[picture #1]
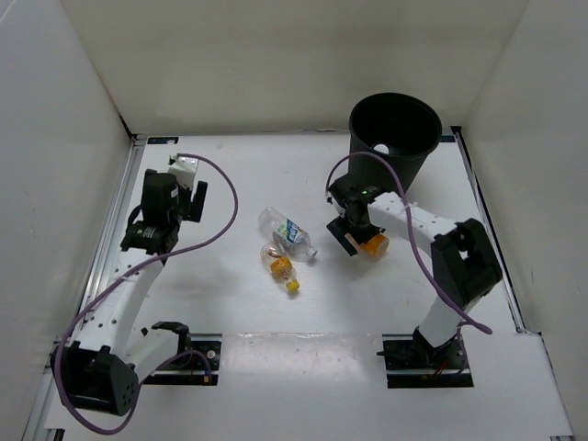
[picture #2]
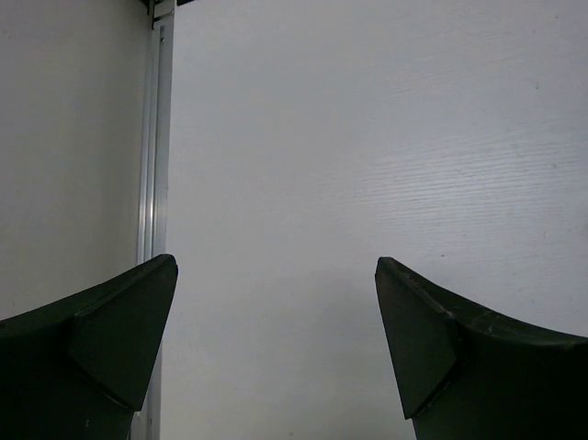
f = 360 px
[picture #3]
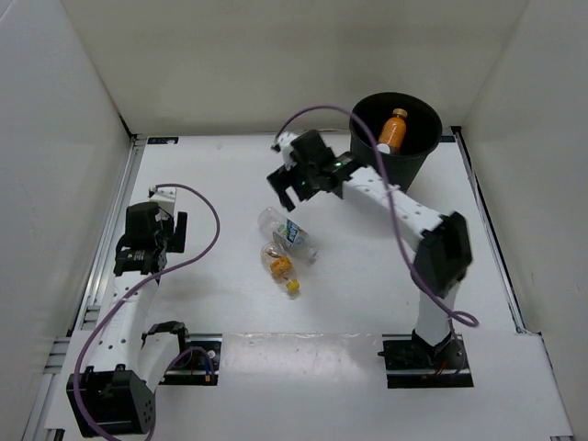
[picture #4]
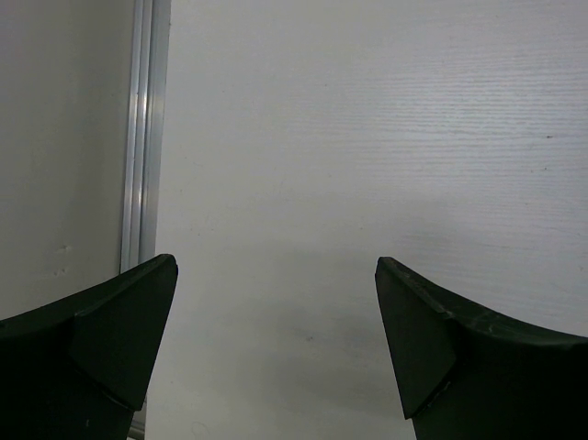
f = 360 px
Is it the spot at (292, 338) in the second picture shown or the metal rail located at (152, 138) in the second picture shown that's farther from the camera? For the spot at (292, 338) in the second picture shown versus the metal rail located at (152, 138) in the second picture shown, the deeper object is the metal rail located at (152, 138) in the second picture shown.
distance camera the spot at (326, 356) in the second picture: The photo places the spot at (326, 356) in the second picture at a depth of 0.340 m.
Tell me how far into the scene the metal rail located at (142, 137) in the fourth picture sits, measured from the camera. The depth of the metal rail located at (142, 137) in the fourth picture is 0.370 m.
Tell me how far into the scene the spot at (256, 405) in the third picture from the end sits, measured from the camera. From the lens, the spot at (256, 405) in the third picture from the end is about 0.357 m away.
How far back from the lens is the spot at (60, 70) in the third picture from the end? Looking through the camera, the spot at (60, 70) in the third picture from the end is about 0.412 m away.
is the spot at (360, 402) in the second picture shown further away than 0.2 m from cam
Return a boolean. true
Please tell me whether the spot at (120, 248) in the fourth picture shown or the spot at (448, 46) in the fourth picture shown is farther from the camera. Measured from the camera, the farther of the spot at (120, 248) in the fourth picture shown and the spot at (448, 46) in the fourth picture shown is the spot at (120, 248) in the fourth picture shown.
